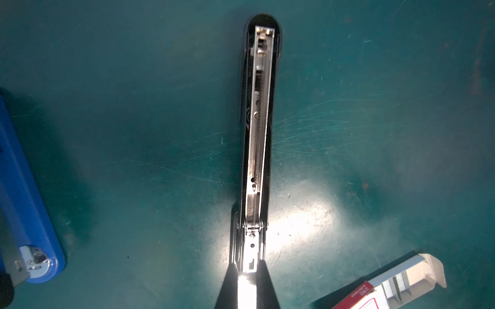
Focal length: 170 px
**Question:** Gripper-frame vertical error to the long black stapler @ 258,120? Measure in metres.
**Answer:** 0.058 m up.

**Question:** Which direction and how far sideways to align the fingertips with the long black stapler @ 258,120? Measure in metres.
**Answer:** 0.011 m right.

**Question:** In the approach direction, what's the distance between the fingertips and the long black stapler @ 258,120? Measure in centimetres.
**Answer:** 6.6 cm.

